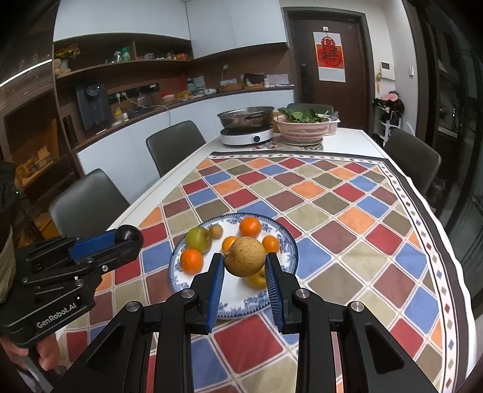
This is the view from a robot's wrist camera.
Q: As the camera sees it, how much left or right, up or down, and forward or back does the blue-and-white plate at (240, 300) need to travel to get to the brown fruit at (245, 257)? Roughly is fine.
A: 0.01 m right, 0.10 m up, 0.13 m back.
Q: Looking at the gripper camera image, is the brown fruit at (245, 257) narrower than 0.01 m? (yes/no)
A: No.
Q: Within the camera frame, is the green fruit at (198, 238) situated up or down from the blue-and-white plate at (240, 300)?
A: Up.
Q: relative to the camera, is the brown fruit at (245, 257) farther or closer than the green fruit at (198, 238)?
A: Closer.
